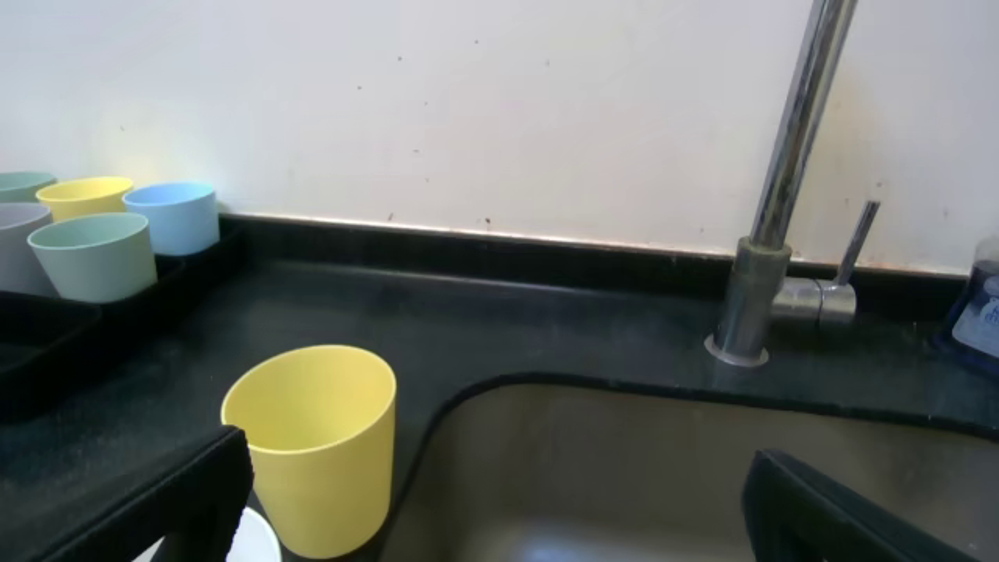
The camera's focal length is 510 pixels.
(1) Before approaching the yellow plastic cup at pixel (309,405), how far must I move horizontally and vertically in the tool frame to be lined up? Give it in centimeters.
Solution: 10.1 centimeters left and 10.6 centimeters down.
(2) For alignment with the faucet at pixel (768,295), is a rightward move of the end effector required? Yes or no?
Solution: Yes.
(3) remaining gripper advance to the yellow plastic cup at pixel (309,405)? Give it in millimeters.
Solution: 135 millimeters.
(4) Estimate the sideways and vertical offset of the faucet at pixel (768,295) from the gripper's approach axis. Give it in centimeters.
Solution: 19.2 centimeters right and 10.5 centimeters down.
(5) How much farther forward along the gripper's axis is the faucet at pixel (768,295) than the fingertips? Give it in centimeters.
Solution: 25.6 centimeters.
